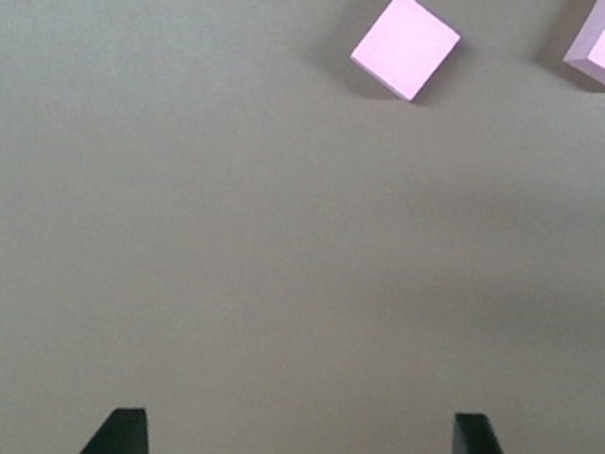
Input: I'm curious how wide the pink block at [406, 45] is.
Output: 2.2in
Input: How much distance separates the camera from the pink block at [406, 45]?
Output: 21.3in
